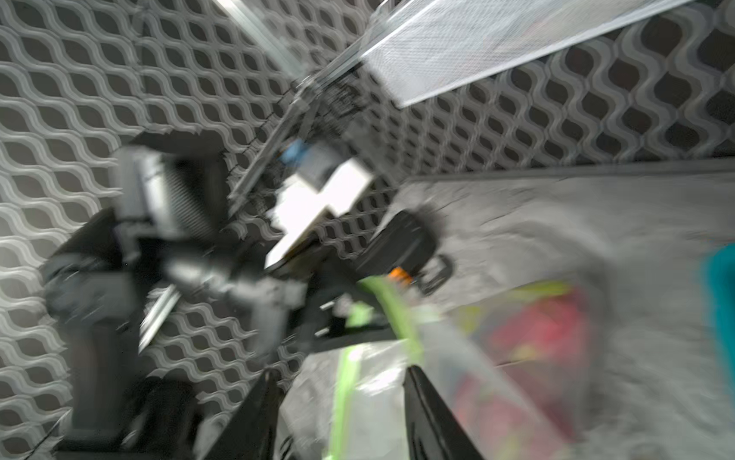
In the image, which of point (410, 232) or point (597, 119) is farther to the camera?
point (410, 232)

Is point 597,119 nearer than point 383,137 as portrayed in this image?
Yes

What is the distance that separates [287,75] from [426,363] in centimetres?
77.2

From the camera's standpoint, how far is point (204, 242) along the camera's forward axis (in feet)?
0.70

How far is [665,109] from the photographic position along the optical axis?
0.43 metres

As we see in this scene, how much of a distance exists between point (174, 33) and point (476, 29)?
65.6 centimetres

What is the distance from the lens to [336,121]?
0.86 m

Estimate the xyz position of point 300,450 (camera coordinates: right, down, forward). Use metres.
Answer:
(-0.155, 0.467, 0.662)

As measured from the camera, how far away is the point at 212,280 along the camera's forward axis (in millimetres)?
213

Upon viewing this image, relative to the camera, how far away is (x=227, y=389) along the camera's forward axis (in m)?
0.76

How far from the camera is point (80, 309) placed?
196 mm

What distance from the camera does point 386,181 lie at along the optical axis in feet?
3.29

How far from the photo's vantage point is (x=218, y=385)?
29.18 inches

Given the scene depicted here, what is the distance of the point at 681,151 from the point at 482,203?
1.003 feet

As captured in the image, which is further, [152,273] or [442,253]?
[442,253]

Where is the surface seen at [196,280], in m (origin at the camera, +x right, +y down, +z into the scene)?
(-0.131, 0.036, 0.212)

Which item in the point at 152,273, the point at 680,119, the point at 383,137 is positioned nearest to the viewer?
the point at 152,273

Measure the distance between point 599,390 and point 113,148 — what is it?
0.92 metres

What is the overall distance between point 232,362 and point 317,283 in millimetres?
694

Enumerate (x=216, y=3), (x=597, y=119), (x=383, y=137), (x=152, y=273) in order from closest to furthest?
(x=152, y=273) < (x=597, y=119) < (x=216, y=3) < (x=383, y=137)

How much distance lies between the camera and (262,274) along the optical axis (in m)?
0.21

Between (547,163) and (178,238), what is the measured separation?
0.67 m

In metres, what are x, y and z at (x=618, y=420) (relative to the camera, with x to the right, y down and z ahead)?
(0.291, 0.206, 0.369)
